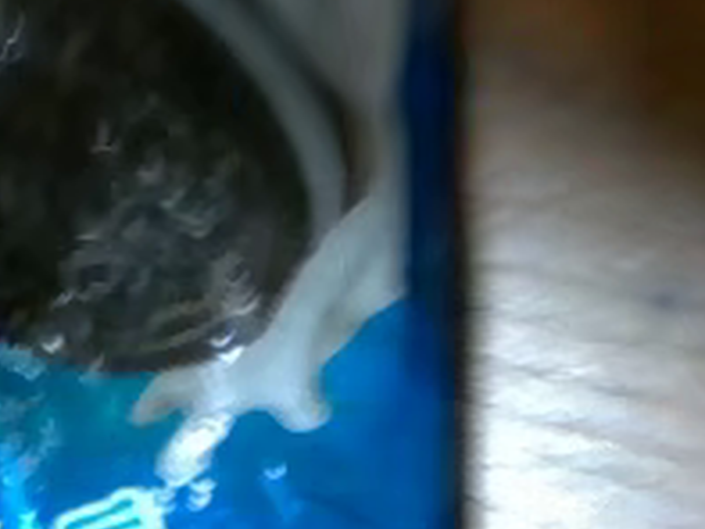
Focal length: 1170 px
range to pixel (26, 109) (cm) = 8.8
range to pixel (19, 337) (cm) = 9.6
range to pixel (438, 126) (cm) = 9.7
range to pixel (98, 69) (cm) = 8.6
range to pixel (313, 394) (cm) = 9.9
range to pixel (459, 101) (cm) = 11.1
